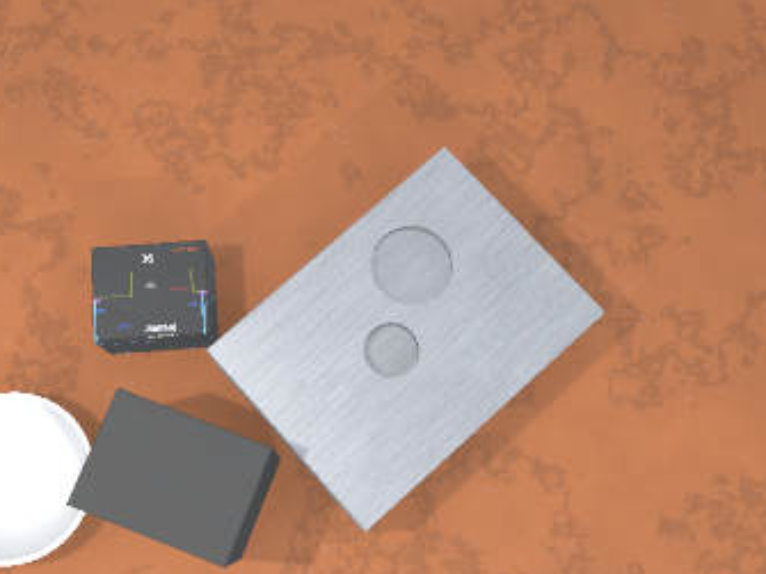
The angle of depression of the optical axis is 75 deg.
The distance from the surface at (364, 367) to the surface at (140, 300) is 135 millimeters.
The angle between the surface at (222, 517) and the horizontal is 0 deg.
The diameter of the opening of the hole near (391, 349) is 31 millimeters.
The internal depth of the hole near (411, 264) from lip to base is 6 millimeters.
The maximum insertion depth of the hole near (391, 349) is 8 millimeters.
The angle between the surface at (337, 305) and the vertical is 90 deg.
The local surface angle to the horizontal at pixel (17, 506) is 0 deg.
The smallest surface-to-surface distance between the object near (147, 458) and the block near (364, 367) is 8 millimeters.
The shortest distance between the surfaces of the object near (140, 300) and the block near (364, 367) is 8 millimeters.
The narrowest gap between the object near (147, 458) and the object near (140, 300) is 35 millimeters.
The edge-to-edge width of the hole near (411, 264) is 46 millimeters.
